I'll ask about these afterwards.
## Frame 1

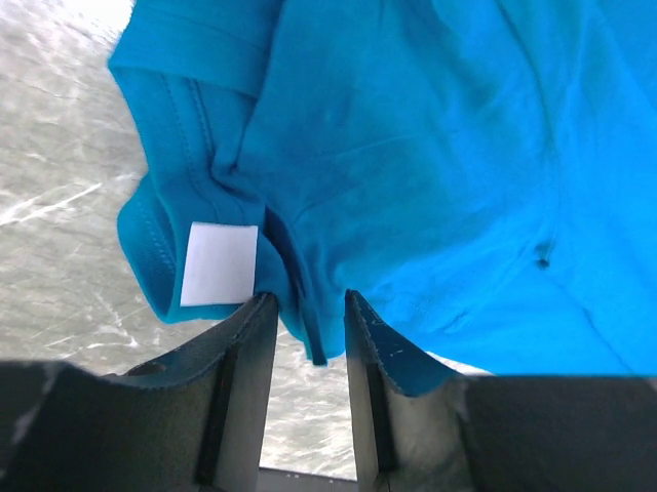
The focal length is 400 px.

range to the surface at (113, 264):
0.18 m
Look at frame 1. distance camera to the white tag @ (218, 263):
0.14 m
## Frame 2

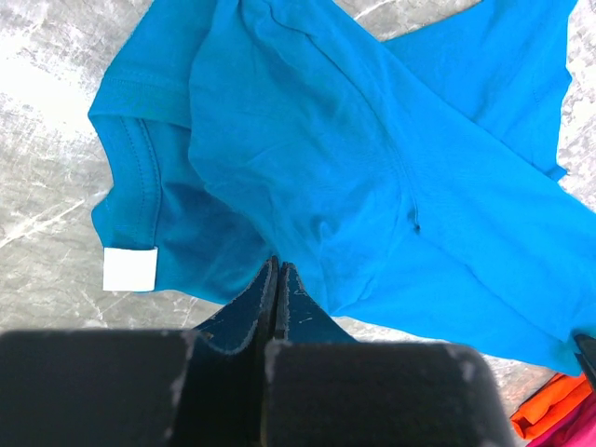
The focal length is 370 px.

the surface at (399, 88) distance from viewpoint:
0.21 m
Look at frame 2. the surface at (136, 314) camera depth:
0.24 m
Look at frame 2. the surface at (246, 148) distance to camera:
0.20 m
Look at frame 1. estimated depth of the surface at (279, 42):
0.12 m
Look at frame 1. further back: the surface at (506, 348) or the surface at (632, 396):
the surface at (506, 348)
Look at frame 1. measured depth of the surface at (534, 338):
0.30 m
